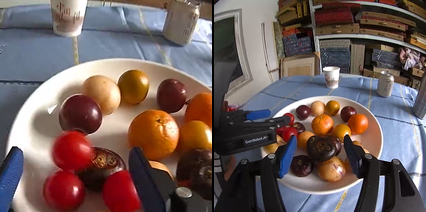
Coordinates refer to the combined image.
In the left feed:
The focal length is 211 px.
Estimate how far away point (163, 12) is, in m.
0.473
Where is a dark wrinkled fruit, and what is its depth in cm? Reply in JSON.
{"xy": [207, 174], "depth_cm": 12.1}
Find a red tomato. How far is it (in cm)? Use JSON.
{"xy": [72, 150], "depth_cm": 15.0}
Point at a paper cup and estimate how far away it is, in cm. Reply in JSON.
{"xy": [68, 14], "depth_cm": 33.6}
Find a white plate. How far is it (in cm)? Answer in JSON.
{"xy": [31, 123], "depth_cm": 18.6}
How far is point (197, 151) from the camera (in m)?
0.155
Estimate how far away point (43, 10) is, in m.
0.438
